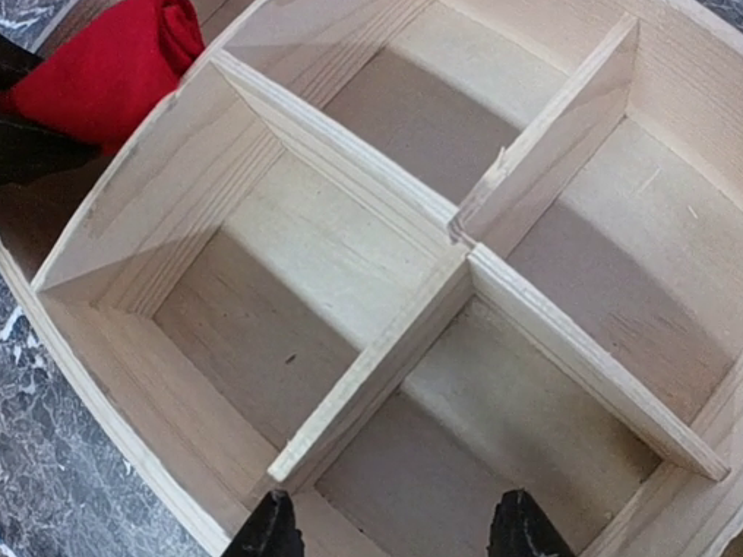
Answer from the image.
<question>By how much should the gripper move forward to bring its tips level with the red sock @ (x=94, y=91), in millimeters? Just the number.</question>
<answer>63</answer>
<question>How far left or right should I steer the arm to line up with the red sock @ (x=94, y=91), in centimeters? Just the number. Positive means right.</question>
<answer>-7.4</answer>
